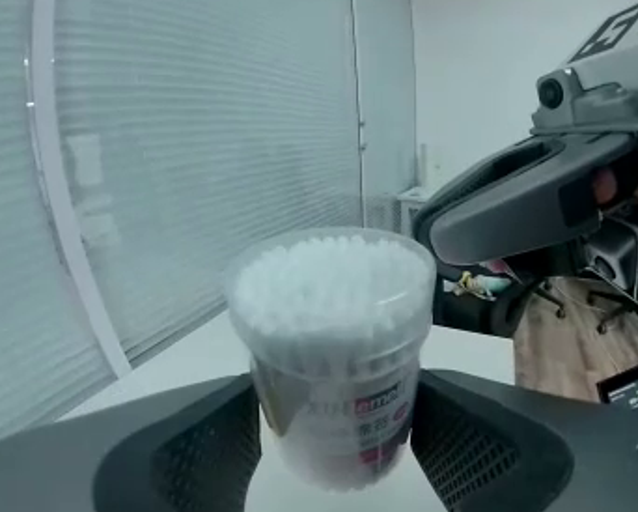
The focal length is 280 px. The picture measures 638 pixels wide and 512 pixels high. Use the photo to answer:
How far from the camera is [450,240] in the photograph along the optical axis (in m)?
0.116

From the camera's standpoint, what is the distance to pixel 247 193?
680mm

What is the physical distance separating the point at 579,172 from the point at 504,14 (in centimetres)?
244.8

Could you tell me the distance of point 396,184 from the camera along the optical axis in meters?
1.633

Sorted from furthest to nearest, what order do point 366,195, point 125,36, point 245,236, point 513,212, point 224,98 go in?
point 366,195, point 245,236, point 224,98, point 125,36, point 513,212

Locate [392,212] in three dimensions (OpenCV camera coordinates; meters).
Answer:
(0.437, -0.259, 1.619)

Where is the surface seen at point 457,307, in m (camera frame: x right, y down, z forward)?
(0.573, 0.217, 1.086)

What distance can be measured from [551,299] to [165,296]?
218.2 cm

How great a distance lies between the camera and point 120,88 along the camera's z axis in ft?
1.227

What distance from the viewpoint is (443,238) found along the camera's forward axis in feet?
0.386

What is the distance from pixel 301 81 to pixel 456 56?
1642 mm

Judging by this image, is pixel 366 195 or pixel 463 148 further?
pixel 463 148

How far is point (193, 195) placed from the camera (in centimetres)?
54.9

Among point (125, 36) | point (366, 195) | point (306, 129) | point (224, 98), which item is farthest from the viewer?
point (366, 195)

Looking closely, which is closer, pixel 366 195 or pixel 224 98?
pixel 224 98

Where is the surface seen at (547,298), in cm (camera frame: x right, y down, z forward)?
(156.9, 30.9, 161.2)

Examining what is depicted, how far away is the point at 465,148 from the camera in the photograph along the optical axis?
72.52 inches

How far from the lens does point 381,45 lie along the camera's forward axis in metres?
1.213

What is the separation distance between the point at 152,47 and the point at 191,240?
0.384 meters

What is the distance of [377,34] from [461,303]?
134.7 cm

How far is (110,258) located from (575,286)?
275.9cm

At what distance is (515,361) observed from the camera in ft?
4.100
